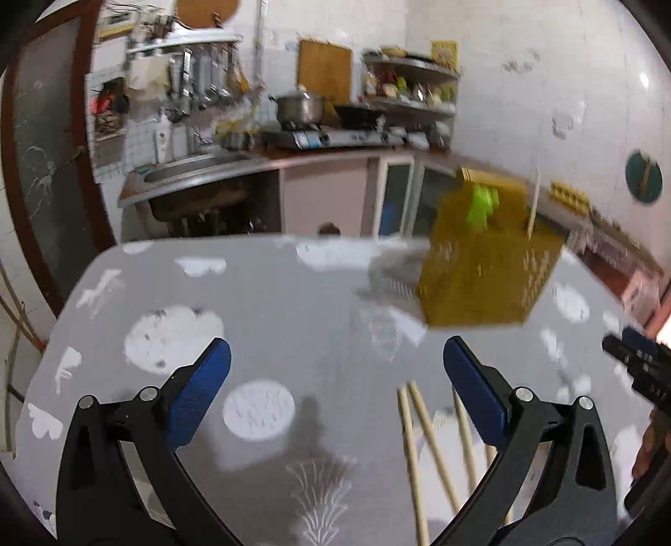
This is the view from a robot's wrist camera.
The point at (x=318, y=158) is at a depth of 100.7 centimetres.
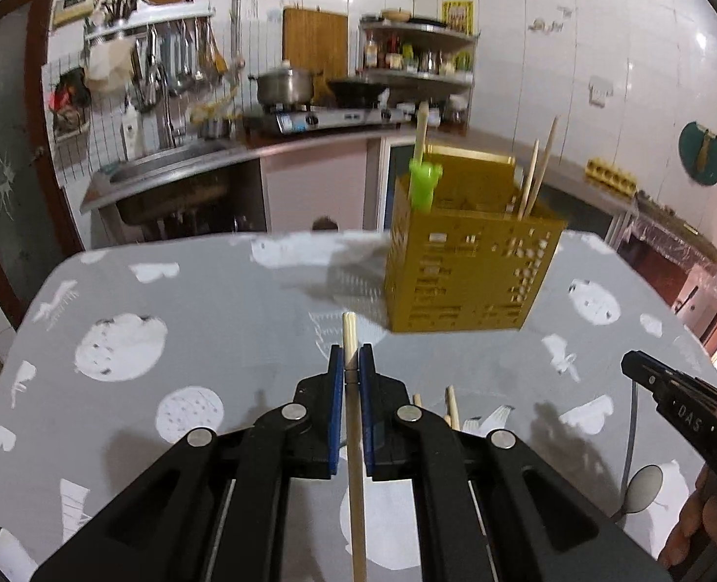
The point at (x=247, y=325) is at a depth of 28.5 centimetres.
